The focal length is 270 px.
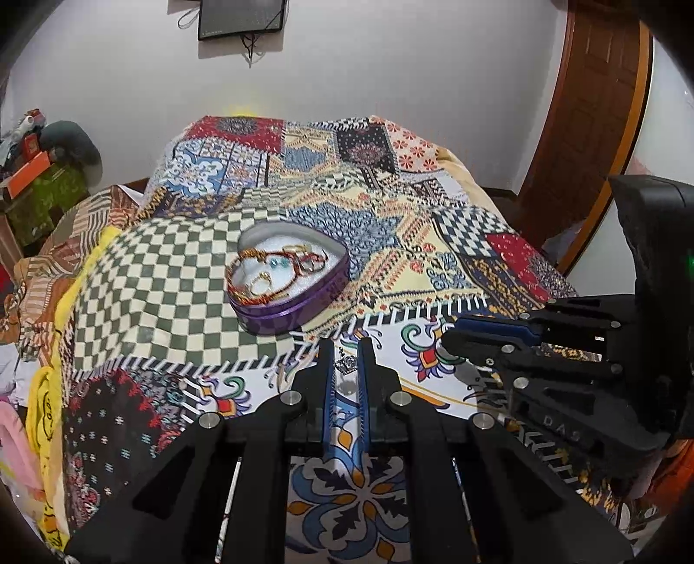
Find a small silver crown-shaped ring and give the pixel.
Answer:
[345,363]

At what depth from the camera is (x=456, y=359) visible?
0.17 m

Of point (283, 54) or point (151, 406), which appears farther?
point (283, 54)

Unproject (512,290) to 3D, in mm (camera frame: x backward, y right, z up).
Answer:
(-254, 181, -12)

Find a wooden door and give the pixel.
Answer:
(581, 129)

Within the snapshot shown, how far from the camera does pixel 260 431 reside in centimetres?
6.3

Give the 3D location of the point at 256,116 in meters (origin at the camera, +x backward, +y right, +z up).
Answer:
(-1.121, -0.469, 0.835)

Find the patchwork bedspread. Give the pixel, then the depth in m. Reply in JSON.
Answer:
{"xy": [433, 242], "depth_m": 0.264}

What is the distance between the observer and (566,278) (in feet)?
3.29

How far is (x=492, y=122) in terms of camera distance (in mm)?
1420

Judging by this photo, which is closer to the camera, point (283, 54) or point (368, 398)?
point (368, 398)

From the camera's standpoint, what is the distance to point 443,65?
108.7 centimetres

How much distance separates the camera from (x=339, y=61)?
1.01 meters

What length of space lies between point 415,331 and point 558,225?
192.7 cm

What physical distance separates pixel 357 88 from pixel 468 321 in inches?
56.07

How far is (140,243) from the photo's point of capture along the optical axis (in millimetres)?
219

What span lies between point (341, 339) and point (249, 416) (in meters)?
0.10

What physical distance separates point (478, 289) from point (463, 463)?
7.69 inches

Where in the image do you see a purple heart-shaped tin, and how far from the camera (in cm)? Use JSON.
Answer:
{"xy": [288, 277], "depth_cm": 20.7}

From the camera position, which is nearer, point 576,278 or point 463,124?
point 576,278

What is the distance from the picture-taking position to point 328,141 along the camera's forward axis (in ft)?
2.11
